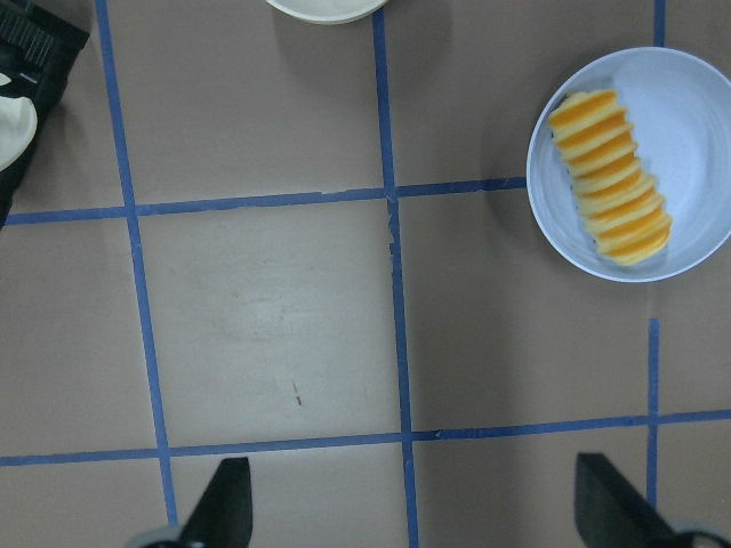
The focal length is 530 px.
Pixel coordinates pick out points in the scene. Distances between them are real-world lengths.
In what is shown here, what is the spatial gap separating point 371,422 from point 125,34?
41.9 cm

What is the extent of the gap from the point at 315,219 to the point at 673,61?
33.4 cm

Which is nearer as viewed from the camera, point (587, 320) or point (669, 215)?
point (669, 215)

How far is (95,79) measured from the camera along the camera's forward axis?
0.467 meters

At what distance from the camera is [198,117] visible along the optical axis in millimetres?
472

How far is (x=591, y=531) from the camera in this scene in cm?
13.4

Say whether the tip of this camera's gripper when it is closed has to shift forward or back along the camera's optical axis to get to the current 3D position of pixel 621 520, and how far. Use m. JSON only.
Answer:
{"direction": "back", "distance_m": 0.043}

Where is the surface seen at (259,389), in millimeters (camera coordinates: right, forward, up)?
(-105, 514, -110)

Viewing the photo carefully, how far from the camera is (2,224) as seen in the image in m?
0.483

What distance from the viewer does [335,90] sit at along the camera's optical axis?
18.41 inches

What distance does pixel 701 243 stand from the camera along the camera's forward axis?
1.547ft

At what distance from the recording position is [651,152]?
47.6 centimetres

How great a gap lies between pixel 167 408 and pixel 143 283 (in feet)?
0.408

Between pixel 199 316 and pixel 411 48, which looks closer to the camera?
pixel 411 48

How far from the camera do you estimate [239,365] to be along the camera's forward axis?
51.0 centimetres

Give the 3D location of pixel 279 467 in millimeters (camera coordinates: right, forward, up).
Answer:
(-89, 526, -190)

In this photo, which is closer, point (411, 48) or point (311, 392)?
point (411, 48)

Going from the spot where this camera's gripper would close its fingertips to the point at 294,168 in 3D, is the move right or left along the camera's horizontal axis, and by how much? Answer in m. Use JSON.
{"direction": "left", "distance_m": 0.080}

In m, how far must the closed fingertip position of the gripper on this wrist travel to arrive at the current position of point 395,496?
0.405

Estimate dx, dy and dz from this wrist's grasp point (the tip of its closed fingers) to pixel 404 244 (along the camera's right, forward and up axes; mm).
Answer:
(21, 330, 86)

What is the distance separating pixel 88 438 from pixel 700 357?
60.1cm

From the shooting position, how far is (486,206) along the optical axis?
1.591ft

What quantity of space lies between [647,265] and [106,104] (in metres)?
0.506

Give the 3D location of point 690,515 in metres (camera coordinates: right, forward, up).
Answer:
(0.326, 0.533, -0.242)

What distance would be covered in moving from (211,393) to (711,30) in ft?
1.842
